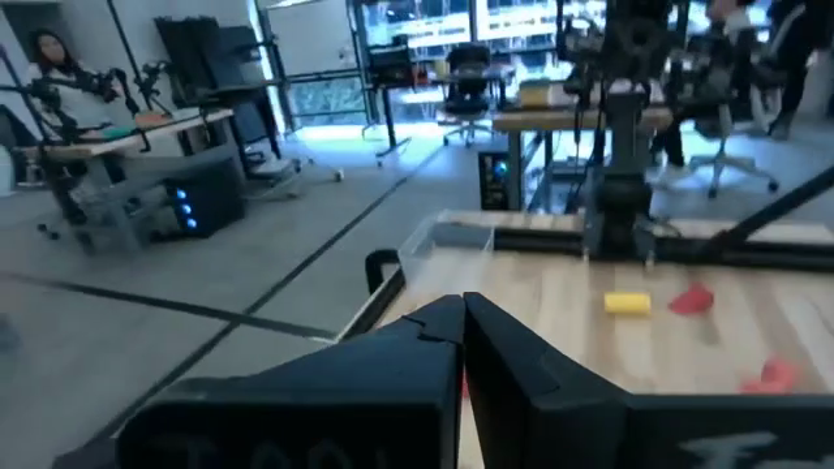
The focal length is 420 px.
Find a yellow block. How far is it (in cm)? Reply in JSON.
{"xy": [623, 304], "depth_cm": 62.8}
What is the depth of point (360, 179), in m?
4.131
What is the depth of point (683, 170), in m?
3.311
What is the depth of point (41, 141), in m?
2.824
